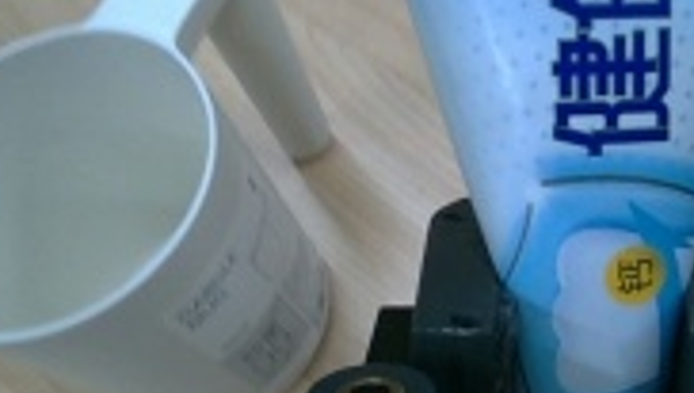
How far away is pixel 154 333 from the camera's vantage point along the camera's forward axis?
182mm

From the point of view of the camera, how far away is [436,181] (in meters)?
0.274

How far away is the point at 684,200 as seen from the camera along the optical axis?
74 mm

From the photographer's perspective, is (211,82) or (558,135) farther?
(211,82)

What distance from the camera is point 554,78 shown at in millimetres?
72

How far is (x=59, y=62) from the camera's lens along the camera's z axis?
21.2 centimetres

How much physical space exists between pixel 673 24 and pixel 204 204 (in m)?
0.121

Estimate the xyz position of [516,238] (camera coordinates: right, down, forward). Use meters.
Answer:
(0.016, 0.004, 0.078)

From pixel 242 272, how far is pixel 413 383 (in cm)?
12.8

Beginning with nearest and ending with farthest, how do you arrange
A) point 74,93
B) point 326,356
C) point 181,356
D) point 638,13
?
1. point 638,13
2. point 181,356
3. point 74,93
4. point 326,356

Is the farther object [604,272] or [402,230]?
[402,230]

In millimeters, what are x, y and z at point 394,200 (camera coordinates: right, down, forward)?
(17, 1, 275)

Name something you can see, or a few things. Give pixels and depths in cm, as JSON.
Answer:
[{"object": "tube", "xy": [585, 74], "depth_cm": 7.1}, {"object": "cup", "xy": [89, 227], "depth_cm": 24.6}]

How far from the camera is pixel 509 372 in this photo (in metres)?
0.080

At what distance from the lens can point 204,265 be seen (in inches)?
7.12

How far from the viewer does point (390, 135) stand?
288mm

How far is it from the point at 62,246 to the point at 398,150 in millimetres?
106
